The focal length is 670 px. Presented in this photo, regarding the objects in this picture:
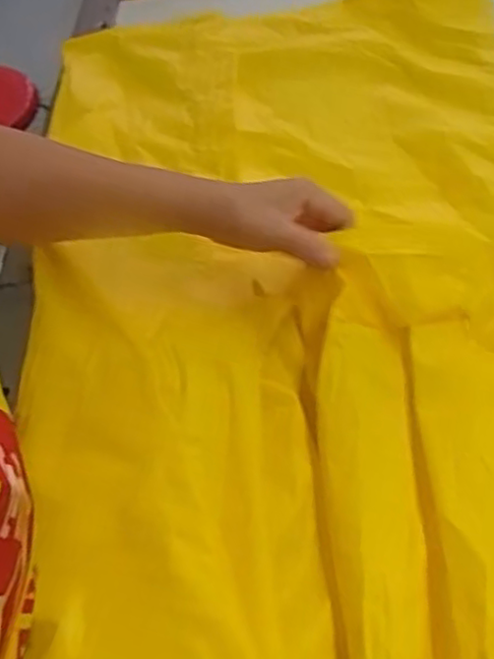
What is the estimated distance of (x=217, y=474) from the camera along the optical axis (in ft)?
1.421

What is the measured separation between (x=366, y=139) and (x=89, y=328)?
31.1 centimetres

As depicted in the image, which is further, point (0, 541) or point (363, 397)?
point (363, 397)

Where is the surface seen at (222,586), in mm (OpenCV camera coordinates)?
(-12, 142, 398)

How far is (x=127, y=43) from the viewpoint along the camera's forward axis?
72.4 centimetres

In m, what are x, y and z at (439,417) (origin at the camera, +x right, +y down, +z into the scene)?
(0.114, 0.051, 0.397)

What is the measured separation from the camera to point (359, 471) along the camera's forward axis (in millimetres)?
395

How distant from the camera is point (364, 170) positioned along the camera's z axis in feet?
1.951

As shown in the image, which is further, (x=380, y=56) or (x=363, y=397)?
(x=380, y=56)

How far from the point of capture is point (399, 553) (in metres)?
0.375

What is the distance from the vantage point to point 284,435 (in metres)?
0.451

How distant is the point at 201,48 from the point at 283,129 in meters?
0.153

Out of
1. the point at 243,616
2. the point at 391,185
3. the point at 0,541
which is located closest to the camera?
the point at 0,541

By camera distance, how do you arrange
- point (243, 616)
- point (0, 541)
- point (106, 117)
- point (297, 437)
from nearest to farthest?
1. point (0, 541)
2. point (243, 616)
3. point (297, 437)
4. point (106, 117)

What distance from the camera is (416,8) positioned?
0.677 metres

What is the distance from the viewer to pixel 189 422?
44.9cm

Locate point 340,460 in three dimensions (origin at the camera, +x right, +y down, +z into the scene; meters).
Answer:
(0.056, 0.076, 0.402)

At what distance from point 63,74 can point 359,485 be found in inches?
21.77

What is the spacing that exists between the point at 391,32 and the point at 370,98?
0.110 metres

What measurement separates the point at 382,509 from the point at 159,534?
13.1cm

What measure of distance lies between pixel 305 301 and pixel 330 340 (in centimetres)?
7.0

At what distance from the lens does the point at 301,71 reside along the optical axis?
67.5 cm

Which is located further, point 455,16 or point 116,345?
point 455,16
